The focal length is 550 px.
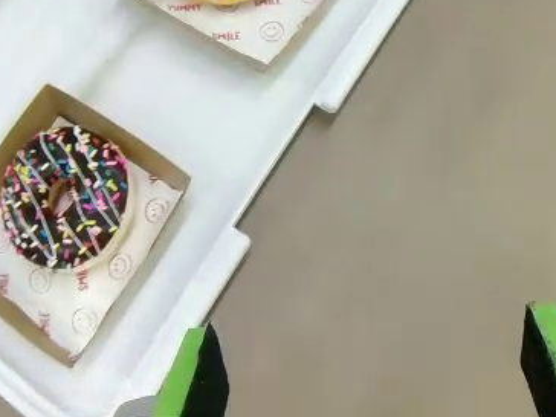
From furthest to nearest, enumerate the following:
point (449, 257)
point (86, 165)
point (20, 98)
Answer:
point (20, 98) > point (449, 257) > point (86, 165)

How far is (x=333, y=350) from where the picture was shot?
0.345m

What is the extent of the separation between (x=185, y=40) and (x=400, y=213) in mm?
199

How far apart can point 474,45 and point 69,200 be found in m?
0.311

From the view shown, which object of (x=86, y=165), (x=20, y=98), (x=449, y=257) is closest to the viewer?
(x=86, y=165)

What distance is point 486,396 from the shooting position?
0.335 metres

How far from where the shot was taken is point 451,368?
34.0 centimetres

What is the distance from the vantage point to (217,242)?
1.105ft

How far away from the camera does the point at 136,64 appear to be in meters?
0.388

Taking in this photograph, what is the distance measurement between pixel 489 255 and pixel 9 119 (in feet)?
1.183

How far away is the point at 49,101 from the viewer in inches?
14.05

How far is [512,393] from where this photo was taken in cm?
33.5

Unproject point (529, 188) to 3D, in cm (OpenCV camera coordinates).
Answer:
(17.8, -1.2, 36.6)

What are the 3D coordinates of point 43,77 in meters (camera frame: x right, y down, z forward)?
(-0.181, -0.095, 0.389)

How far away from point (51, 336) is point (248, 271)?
0.454 ft

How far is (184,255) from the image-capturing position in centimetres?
35.5

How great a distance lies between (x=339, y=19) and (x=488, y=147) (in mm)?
145

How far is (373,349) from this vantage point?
345 millimetres

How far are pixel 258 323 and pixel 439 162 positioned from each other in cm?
16.4

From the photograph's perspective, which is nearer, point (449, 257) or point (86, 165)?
point (86, 165)

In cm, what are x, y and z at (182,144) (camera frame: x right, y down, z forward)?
(-6.6, -4.3, 37.4)

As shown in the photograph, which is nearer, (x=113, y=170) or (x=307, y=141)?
(x=113, y=170)

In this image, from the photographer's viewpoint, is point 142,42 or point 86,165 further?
point 142,42
